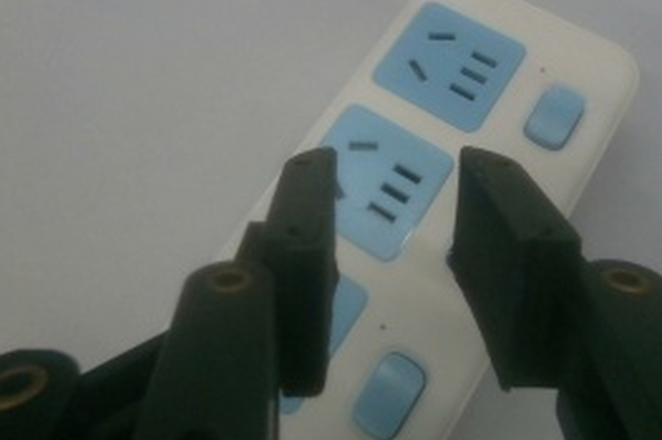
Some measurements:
Operator: Does the small blue switch at (555, 116) stretch wider than 3 centimetres? True or false?
Robot: false
Operator: Give me the depth of the small blue switch at (555, 116). In cm, please. A rough figure will do.
Robot: 15 centimetres
Operator: What distance separates the power strip from the camera? In cm, please. A rough figure will do.
Robot: 15 centimetres
Operator: Measure the power strip at (484, 74) to the small blue switch at (555, 116), straight line. In cm, please. A rough figure will do.
Robot: 2 centimetres
